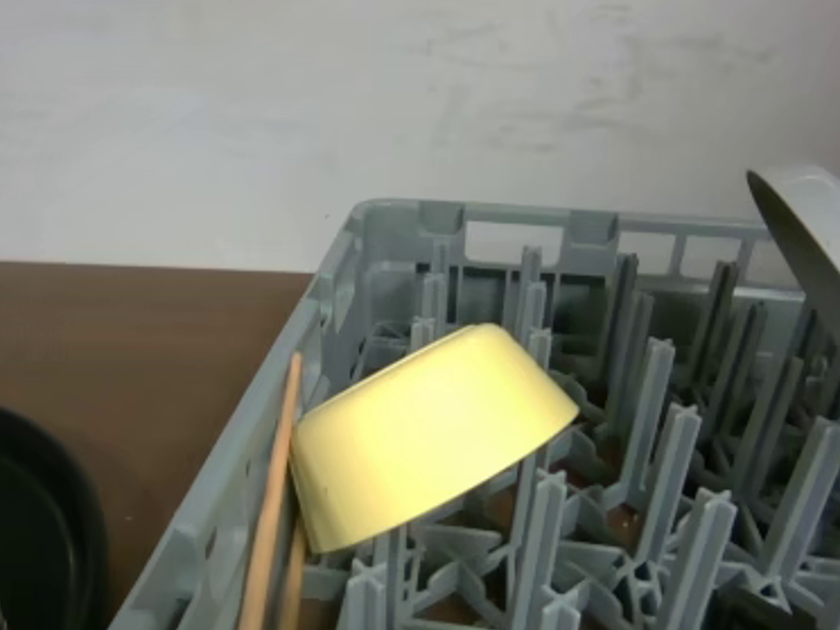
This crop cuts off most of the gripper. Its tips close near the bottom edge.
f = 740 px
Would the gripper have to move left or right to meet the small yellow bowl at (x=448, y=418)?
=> In the photo, the small yellow bowl at (x=448, y=418) is found to the right of the gripper.
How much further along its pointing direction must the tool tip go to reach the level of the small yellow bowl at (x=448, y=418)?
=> Projected onto the approach axis, the distance from the fingertips to the small yellow bowl at (x=448, y=418) comes to 15 cm.
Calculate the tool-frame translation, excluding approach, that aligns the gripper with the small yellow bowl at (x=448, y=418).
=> To center the small yellow bowl at (x=448, y=418) on the tool axis, the gripper moves 3 cm to the right and 5 cm down.
